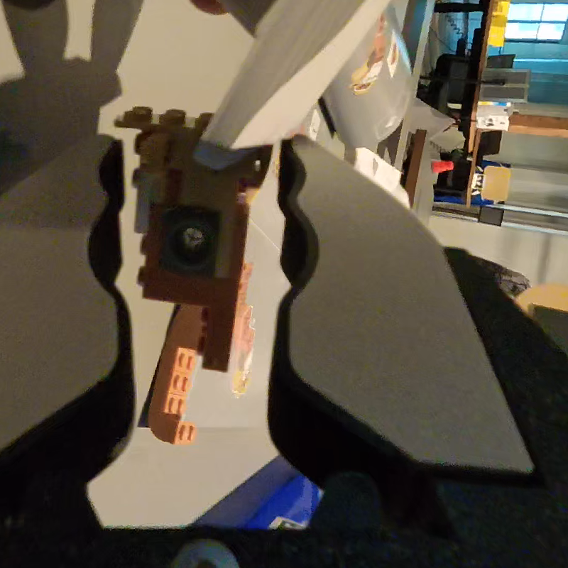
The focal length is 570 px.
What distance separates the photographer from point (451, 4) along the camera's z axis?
445.3cm

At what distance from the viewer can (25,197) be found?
96mm

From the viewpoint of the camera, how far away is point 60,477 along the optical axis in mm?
62

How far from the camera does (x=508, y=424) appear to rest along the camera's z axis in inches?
2.97

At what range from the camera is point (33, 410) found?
6.7cm

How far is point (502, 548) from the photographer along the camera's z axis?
65mm
